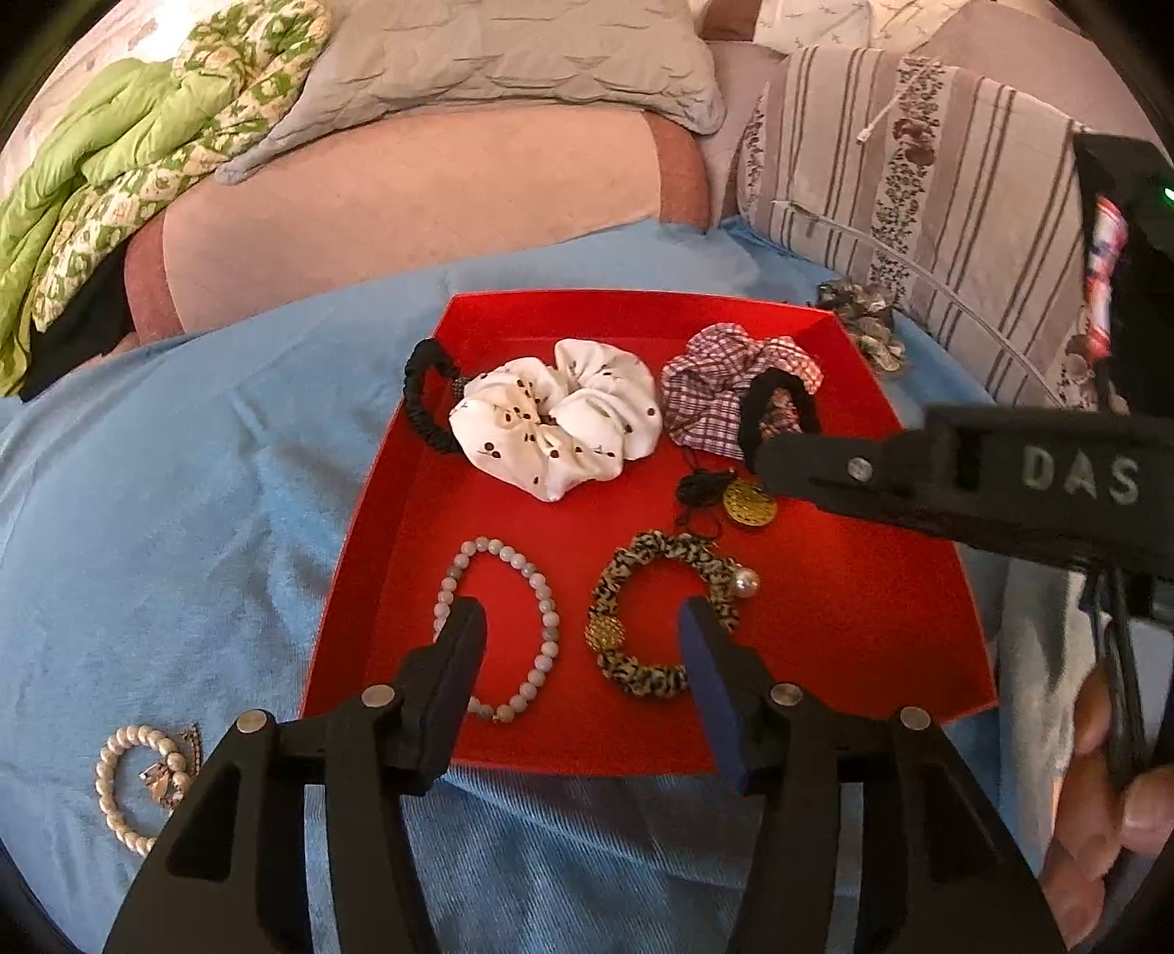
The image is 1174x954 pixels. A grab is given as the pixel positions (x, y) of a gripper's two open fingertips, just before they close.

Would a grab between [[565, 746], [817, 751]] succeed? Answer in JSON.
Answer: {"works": false, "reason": "finger_hits_object"}

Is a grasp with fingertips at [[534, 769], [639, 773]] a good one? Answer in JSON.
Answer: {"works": false, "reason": "too_narrow"}

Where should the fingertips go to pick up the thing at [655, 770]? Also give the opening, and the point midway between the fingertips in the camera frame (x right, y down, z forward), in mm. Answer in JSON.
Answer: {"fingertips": [[580, 809], [583, 733]], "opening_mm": 25, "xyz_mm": [0, 86, 118]}

